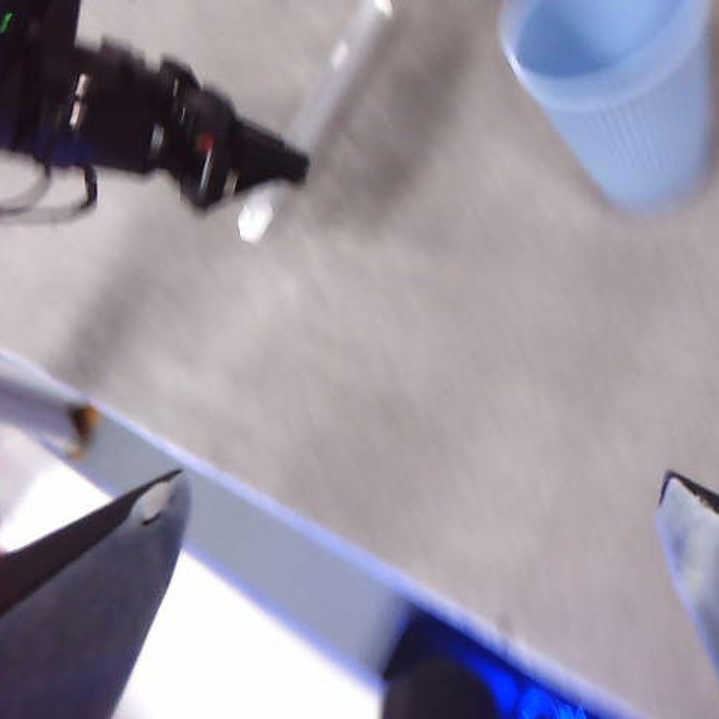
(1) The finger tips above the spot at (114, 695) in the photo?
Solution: Yes.
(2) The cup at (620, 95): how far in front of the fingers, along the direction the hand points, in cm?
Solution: Close to 16.2 cm.
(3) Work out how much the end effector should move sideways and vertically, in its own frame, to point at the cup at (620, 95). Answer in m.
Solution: It's 0.074 m right and 0.072 m up.
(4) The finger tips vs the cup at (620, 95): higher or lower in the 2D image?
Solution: The finger tips are lower in the 2D image.
